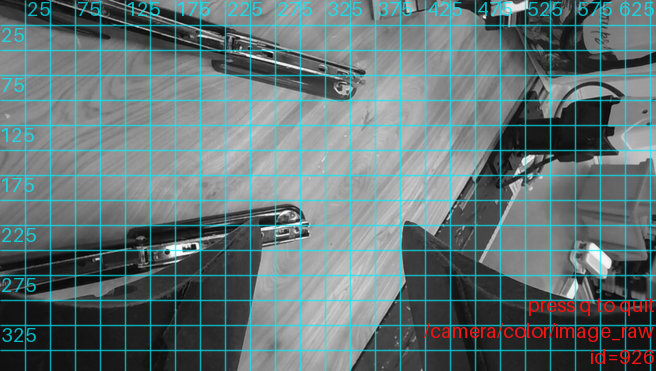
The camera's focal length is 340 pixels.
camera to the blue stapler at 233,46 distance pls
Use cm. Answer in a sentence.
From the lens, the blue stapler at 233,46 is about 26.1 centimetres away.

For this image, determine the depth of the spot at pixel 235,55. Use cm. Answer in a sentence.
In camera coordinates, the spot at pixel 235,55 has a depth of 26.1 centimetres.

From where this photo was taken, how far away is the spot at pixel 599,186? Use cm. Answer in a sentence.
The distance from the camera to the spot at pixel 599,186 is 79.0 centimetres.

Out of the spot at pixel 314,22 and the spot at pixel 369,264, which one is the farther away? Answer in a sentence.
Of the spot at pixel 314,22 and the spot at pixel 369,264, the camera is farther from the spot at pixel 369,264.

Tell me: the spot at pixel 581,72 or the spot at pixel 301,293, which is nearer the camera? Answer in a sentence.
Of the spot at pixel 581,72 and the spot at pixel 301,293, the shallower in depth is the spot at pixel 301,293.

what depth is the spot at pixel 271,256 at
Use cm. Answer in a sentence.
The spot at pixel 271,256 appears at a camera distance of 32.4 centimetres.

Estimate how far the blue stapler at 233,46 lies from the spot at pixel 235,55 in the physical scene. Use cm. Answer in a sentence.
The distance from the spot at pixel 235,55 to the blue stapler at 233,46 is 0.7 centimetres.

